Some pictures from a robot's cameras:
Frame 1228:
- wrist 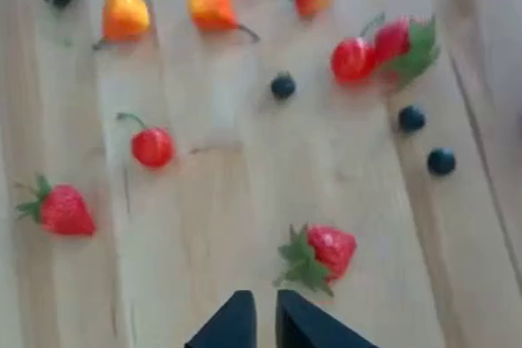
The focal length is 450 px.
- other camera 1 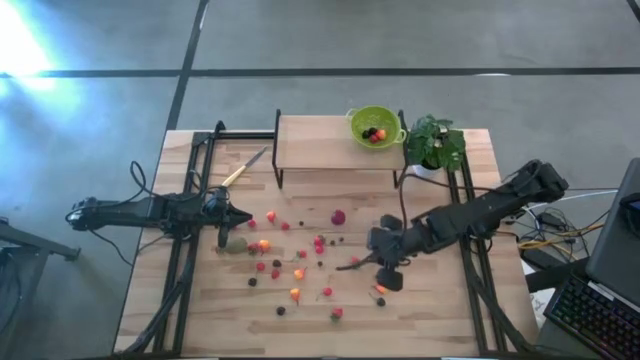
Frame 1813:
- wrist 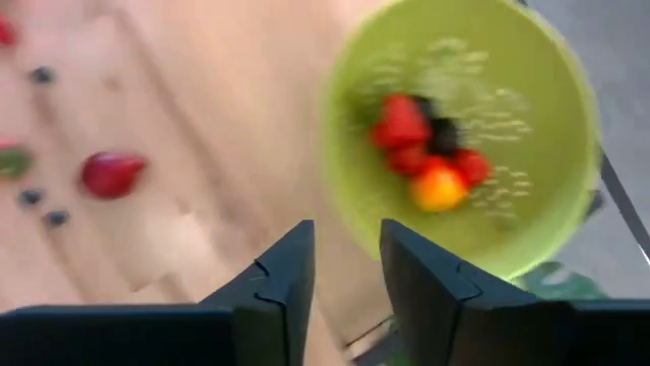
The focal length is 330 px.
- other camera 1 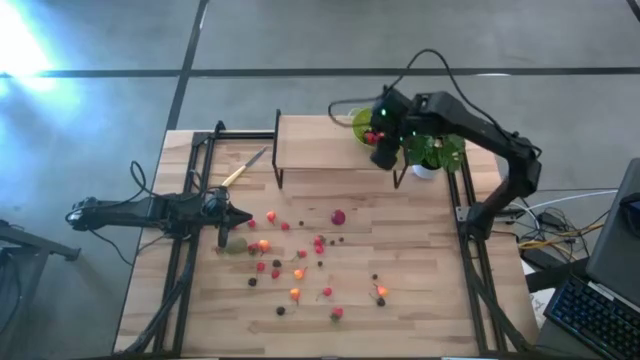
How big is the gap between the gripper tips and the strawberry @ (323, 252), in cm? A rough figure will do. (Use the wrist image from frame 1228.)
13
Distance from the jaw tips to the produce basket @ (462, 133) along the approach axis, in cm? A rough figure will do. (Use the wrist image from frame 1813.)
13
